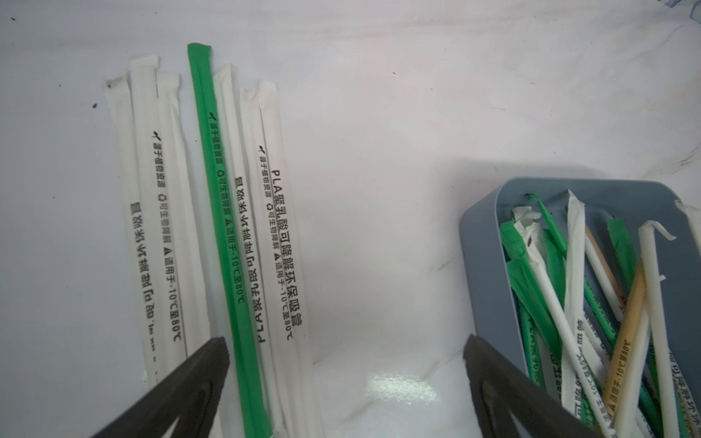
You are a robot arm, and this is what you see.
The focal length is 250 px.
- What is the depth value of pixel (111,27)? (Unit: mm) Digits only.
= 160
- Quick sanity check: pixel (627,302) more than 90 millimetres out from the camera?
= yes
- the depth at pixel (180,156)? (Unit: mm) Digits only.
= 151
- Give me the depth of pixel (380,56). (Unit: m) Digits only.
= 0.211
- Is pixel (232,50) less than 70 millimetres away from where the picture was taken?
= no
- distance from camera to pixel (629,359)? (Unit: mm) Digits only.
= 161
